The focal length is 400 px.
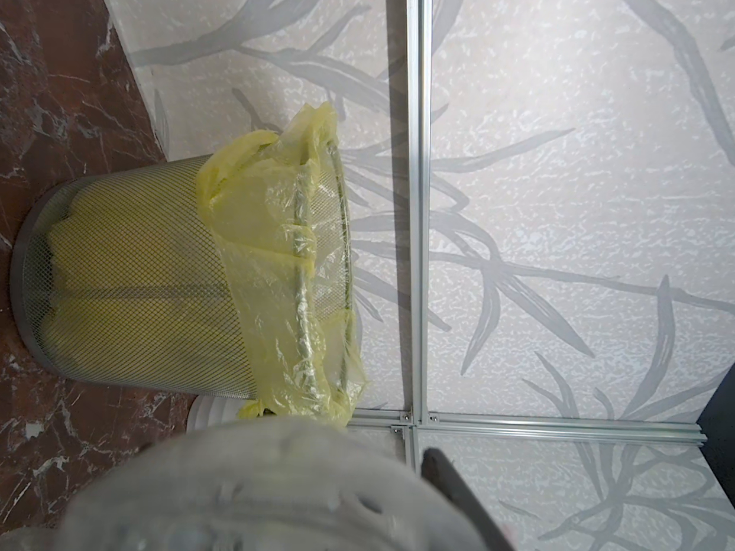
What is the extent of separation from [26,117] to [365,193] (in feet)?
1.489

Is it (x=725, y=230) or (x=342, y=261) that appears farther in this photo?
(x=725, y=230)

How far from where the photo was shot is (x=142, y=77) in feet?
1.706

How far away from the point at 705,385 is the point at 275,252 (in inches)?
38.20

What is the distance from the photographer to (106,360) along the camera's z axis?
33.5cm

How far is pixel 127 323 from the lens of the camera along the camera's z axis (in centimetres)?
30.8

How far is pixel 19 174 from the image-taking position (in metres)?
0.323

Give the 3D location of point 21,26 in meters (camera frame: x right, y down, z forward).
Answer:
(-0.331, -0.223, 0.320)

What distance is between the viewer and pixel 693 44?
51.5 cm

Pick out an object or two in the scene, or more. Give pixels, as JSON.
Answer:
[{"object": "clear jar", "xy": [264, 524]}]

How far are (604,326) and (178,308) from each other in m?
0.770

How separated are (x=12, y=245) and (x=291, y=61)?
389mm

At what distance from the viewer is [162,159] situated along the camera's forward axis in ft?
1.836

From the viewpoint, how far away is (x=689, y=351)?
32.99 inches

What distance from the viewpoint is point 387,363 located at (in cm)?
91.6

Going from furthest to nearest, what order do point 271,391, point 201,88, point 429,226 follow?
point 429,226 > point 201,88 > point 271,391

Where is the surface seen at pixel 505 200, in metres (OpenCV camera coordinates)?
(0.209, -0.113, 0.653)

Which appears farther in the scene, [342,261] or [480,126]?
[480,126]
